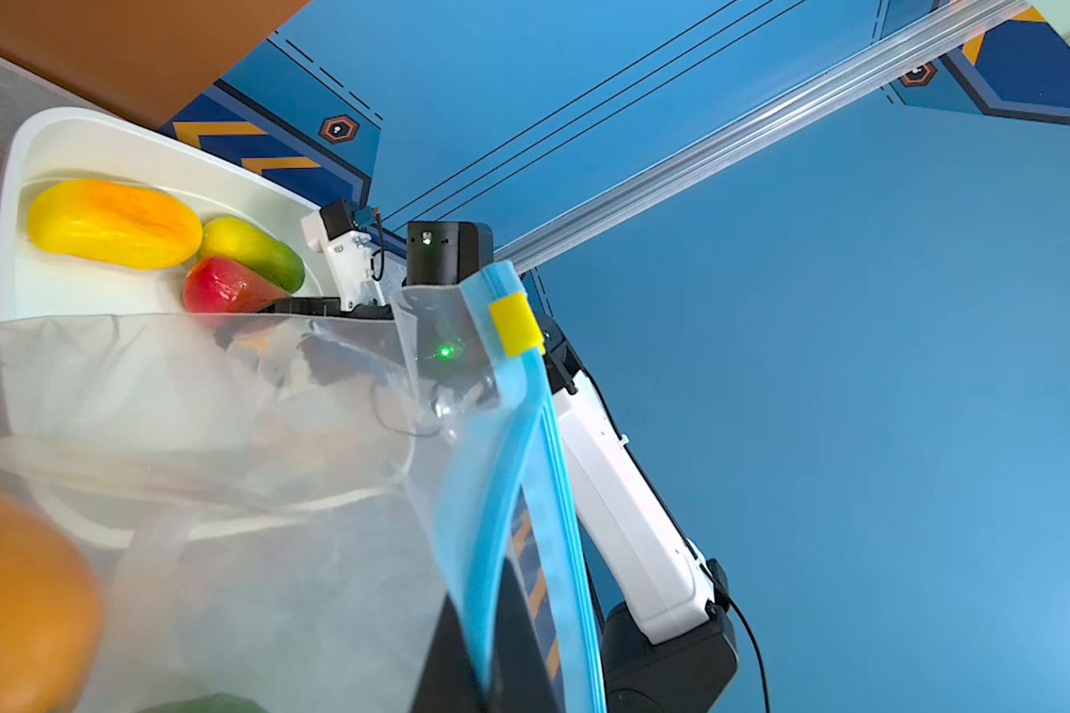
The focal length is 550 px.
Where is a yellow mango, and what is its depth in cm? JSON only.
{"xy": [100, 220], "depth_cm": 39.6}
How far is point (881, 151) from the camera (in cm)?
78.8
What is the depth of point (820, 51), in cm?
76.1
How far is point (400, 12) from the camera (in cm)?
52.5
